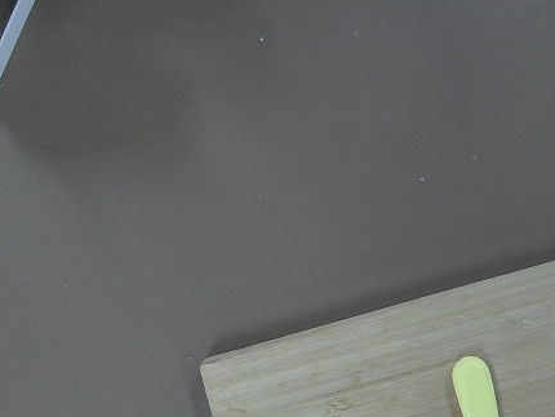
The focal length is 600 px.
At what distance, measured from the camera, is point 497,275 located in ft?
1.18

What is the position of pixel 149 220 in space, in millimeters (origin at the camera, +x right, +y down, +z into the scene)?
(-79, 7, 379)

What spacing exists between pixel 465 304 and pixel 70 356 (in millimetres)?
242

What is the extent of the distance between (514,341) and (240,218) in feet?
0.59

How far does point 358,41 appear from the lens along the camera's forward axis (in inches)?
14.98

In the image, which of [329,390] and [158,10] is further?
[158,10]

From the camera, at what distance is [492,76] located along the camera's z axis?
37.3 cm

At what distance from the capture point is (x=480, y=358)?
344mm

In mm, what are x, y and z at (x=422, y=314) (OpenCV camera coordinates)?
(86, 63, 349)

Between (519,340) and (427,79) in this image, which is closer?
(519,340)

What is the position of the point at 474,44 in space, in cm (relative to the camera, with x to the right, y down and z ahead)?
(12.4, -10.4, 37.6)

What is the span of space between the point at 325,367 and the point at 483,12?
24.2 centimetres

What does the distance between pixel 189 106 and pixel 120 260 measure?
0.343 ft

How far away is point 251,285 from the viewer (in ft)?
1.22

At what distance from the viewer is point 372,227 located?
36.9 cm

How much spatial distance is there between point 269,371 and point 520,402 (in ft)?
0.49

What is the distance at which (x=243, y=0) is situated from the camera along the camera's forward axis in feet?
1.27

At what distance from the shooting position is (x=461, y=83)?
374mm

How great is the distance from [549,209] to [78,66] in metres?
0.31

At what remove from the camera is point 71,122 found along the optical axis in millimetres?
387

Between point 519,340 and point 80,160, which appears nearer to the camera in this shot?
point 519,340
